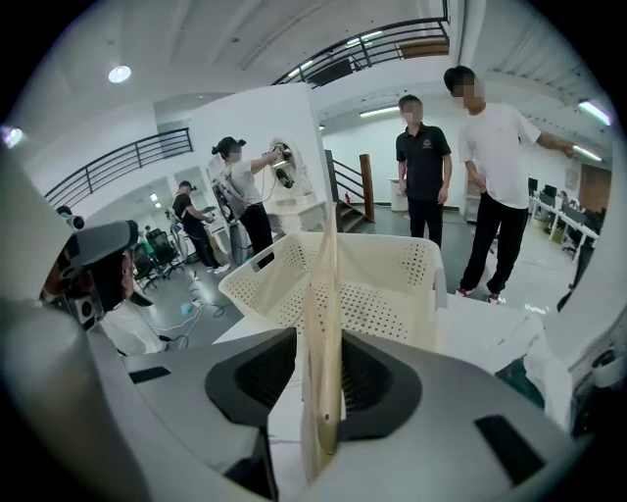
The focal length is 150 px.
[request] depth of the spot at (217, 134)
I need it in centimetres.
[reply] The spot at (217, 134) sits about 194.5 cm away.
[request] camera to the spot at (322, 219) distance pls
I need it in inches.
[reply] Estimated at 64.4 in.
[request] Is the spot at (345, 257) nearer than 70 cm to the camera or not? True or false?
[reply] true
